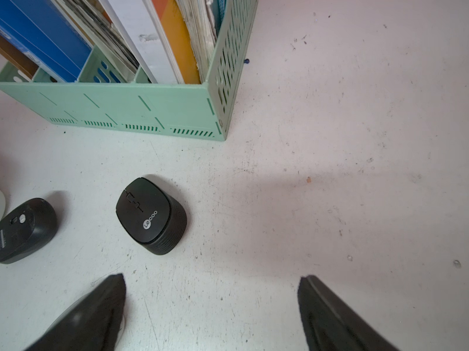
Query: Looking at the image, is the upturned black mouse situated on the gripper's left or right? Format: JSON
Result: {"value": "left"}
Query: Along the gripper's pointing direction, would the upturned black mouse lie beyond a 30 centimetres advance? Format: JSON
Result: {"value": false}
